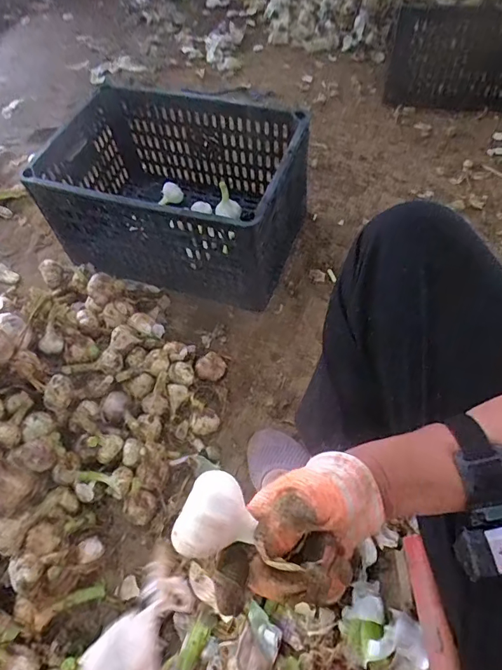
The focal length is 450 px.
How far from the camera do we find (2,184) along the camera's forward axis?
108.8 centimetres

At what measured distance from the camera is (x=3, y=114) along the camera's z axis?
1.28m

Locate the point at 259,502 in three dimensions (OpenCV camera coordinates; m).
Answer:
(0.006, 0.121, 0.324)

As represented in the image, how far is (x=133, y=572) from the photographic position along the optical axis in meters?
0.63

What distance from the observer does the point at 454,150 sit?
109.3 cm

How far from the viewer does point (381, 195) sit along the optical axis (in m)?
1.03

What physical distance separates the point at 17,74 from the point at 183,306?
1.09 meters

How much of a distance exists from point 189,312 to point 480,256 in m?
0.59

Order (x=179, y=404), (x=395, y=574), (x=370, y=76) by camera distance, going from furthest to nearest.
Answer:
(x=370, y=76), (x=179, y=404), (x=395, y=574)

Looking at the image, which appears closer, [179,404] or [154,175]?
[179,404]

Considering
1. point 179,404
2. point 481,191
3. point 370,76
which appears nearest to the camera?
point 179,404

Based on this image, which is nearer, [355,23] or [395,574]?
[395,574]

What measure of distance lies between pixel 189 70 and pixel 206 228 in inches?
34.86

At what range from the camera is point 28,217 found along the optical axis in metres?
1.04

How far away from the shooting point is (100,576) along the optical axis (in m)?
0.61

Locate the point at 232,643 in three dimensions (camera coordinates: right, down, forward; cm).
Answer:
(-2.2, 37.4, 54.2)

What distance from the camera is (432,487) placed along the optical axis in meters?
0.33

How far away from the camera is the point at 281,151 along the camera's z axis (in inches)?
34.19

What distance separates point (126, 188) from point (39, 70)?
704mm

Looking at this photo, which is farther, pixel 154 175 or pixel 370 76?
pixel 370 76

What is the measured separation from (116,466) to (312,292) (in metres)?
0.47

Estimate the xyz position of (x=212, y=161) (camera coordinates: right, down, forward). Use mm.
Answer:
(-82, -368, 951)

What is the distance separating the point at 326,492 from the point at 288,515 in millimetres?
32
